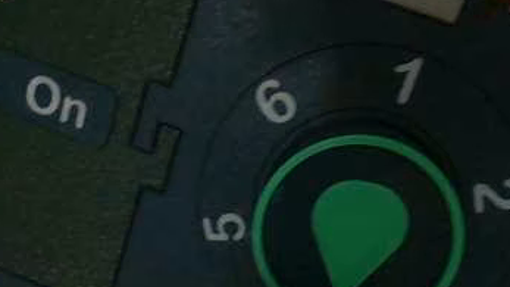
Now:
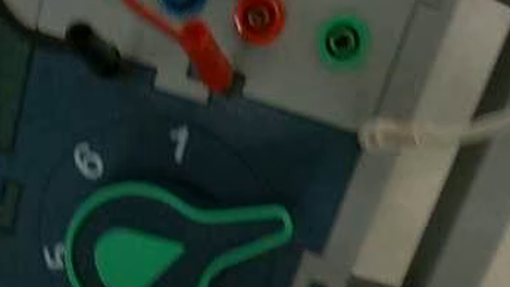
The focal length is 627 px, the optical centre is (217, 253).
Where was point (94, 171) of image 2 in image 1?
[282, 113]
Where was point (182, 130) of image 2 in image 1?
[415, 60]
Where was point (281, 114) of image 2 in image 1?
out of view
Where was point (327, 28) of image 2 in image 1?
out of view
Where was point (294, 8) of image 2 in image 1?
out of view
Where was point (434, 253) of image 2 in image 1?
out of view
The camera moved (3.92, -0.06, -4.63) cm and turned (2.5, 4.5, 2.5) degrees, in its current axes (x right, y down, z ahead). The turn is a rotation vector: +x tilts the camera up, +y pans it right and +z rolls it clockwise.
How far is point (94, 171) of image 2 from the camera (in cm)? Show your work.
In image 1: (282, 113)
Lens distortion: small
Corrected for the turn = (282, 113) rotated by (-2.5, -4.5, -2.5) degrees = (227, 140)
Parallax in x = 227 - 94 = 133 px
Pixels from centre = 227 - 217 = 10 px
Depth = (focal length × move right - pixels from centre × move ahead) / parallax = (627 × 3.92 - 10 × (-4.63)) / 133 = (2457.84 - (-46.3)) / 133 = 2504.14 / 133 = 18.8 cm
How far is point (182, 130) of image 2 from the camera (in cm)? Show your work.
In image 1: (415, 60)
Lens distortion: small
Corrected for the turn = (415, 60) rotated by (-2.5, -4.5, -2.5) degrees = (352, 86)
Parallax in x = 352 - 182 = 170 px
Pixels from centre = 352 - 217 = 135 px
Depth = (focal length × move right - pixels from centre × move ahead) / parallax = (627 × 3.92 - 135 × (-4.63)) / 170 = (2457.84 - (-625.05)) / 170 = 3082.89 / 170 = 18.1 cm
